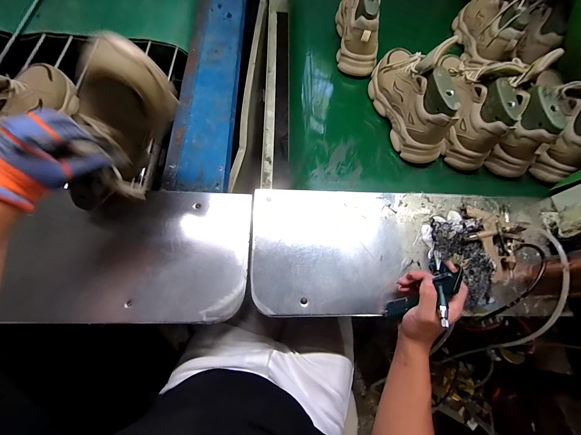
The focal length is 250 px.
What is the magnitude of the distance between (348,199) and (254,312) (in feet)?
1.042

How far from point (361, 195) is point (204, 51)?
0.555 m

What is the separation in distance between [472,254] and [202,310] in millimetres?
491

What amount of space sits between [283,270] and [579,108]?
676 mm

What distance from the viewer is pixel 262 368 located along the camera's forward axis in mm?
440

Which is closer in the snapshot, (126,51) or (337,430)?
(126,51)

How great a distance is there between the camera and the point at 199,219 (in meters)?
0.471

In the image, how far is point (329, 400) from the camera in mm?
444

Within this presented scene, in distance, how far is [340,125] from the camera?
59.6cm

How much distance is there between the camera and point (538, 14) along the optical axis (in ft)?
2.093

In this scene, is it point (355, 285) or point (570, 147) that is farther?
point (570, 147)

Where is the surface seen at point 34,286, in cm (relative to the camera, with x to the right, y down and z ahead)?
(-44.4, 12.0, 43.2)

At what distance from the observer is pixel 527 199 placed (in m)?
0.542

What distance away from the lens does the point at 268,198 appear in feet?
1.623

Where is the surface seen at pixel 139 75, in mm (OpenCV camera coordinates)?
(-187, -177, 309)

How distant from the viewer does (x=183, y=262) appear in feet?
1.448

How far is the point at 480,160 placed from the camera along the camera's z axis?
54.6 centimetres

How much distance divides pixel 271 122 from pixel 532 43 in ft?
2.272

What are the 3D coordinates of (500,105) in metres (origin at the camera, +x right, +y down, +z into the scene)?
(0.399, -0.213, 0.476)

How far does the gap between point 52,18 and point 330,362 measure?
1152 millimetres

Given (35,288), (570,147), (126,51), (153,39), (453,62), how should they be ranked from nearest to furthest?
(126,51), (35,288), (570,147), (453,62), (153,39)

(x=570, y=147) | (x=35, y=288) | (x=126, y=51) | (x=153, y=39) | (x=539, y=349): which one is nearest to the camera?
(x=126, y=51)

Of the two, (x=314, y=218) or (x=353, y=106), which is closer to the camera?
(x=314, y=218)
